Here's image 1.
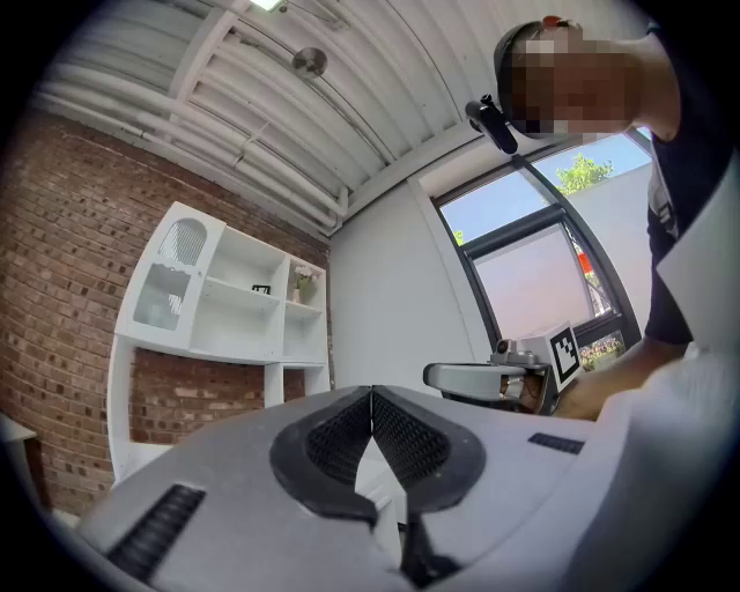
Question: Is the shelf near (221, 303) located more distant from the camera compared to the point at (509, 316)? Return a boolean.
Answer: false

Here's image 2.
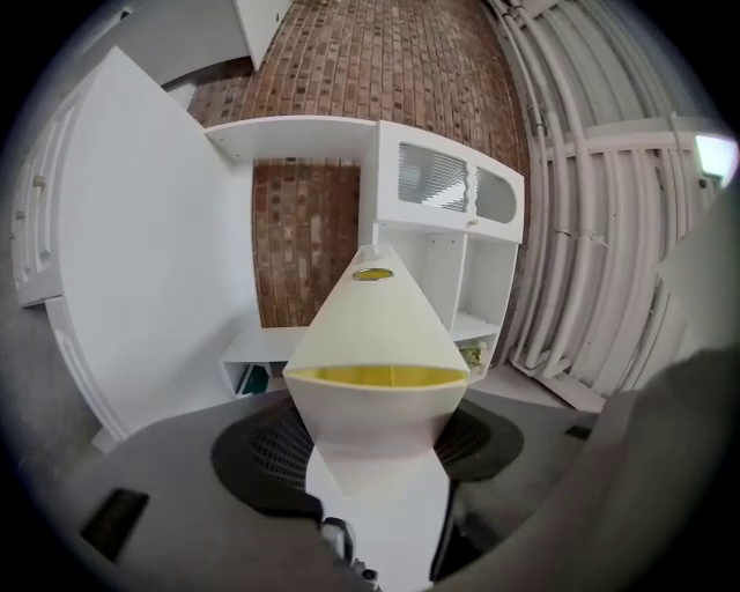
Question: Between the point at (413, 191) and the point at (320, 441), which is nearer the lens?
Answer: point at (320, 441)

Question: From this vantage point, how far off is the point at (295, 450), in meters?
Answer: 0.06

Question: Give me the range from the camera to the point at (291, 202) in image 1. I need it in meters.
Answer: 1.42

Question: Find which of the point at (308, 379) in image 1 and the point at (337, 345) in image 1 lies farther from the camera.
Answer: point at (337, 345) in image 1

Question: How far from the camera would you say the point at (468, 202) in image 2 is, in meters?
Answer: 0.51

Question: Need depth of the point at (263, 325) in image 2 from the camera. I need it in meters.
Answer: 0.78

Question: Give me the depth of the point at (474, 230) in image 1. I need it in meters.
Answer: 1.32

